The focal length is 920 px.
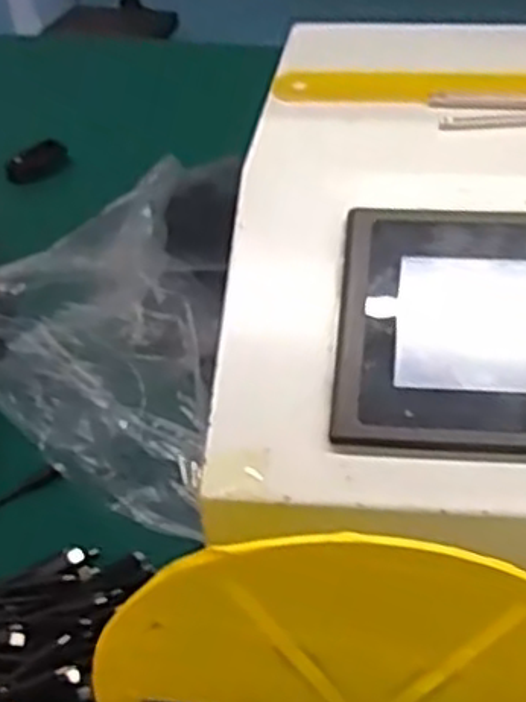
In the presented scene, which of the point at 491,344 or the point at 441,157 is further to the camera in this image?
the point at 441,157

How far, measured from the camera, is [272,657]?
29.8cm

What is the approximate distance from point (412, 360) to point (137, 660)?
145 millimetres

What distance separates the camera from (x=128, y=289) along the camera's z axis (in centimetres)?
62.4

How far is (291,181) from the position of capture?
0.385 meters

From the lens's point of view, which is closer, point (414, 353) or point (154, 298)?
point (414, 353)

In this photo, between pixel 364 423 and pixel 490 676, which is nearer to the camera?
pixel 490 676

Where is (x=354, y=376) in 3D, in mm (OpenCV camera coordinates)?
(33, 10, 334)

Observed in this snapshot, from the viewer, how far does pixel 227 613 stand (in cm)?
28.7

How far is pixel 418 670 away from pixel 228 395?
121 mm

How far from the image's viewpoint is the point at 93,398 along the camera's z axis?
24.92 inches

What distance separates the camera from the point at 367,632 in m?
0.283

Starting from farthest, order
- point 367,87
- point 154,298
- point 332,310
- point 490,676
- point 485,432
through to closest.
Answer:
point 154,298 → point 367,87 → point 332,310 → point 485,432 → point 490,676

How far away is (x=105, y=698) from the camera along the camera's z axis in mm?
325

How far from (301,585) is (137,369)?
0.357m

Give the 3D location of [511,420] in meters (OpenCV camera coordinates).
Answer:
(0.087, 0.024, 0.320)

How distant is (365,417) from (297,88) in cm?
19.1

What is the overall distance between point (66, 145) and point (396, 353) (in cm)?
81.0

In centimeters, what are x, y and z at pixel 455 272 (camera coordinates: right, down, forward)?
(7.2, -2.8, 35.0)

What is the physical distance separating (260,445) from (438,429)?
0.063 meters

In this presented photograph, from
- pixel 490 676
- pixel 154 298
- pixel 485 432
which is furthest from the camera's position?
pixel 154 298

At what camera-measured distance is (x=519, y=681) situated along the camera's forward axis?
28.5cm

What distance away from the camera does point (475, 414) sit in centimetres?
32.2
